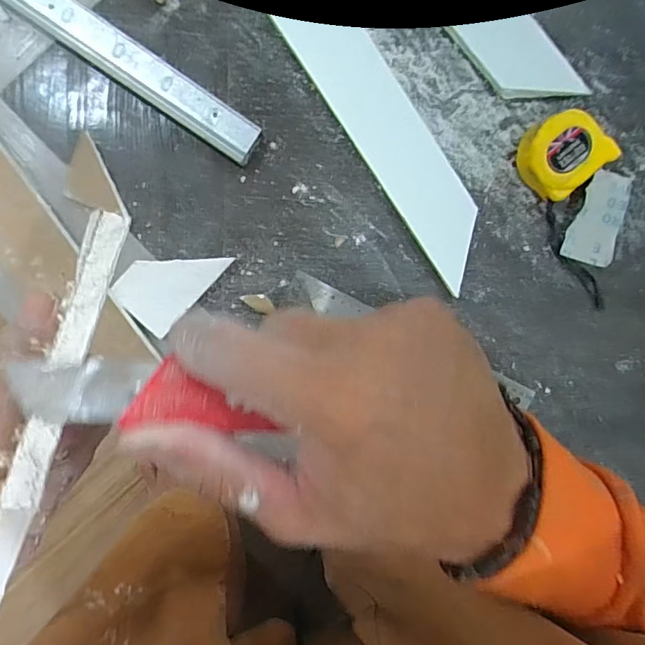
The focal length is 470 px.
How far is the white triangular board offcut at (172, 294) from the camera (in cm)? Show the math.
Edge pixels: (232, 258), (158, 339)
Real size ≈ 11.2 cm
Size in pixels = √((232 - 158)² + (339 - 258)²) = 110 px
Depth = focal length × real size / size in pixels = 470 × 11.2 / 110 = 47.9 cm
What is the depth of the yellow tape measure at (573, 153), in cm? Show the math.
Edge pixels: (522, 182), (598, 124)
Real size ≈ 10.1 cm
Size in pixels = √((598 - 522)² + (182 - 124)²) = 96 px
Depth = focal length × real size / size in pixels = 470 × 10.1 / 96 = 49.4 cm
